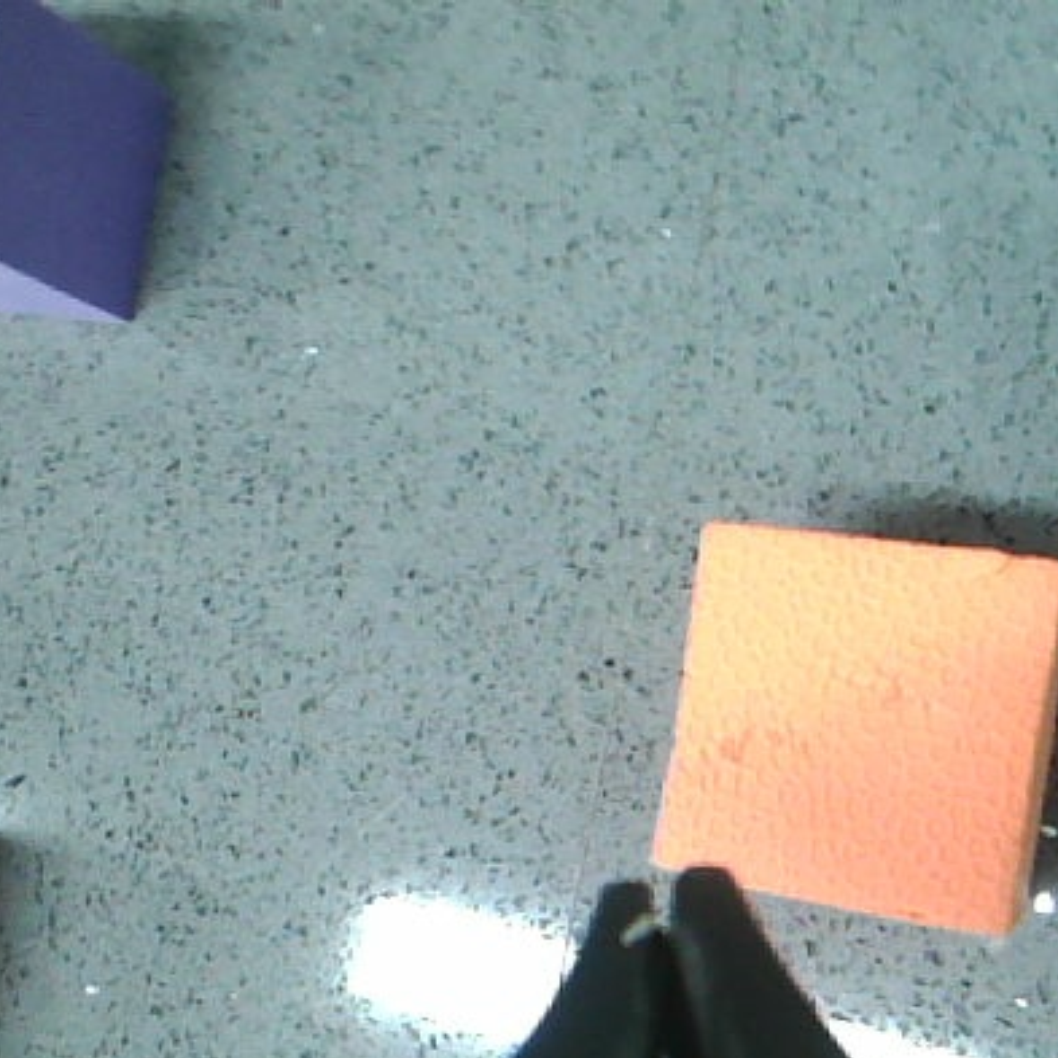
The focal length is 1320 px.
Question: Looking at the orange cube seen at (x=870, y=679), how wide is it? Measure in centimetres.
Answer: Just about 5.9cm.

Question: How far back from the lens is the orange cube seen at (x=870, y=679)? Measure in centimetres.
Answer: It's 21.3cm away.

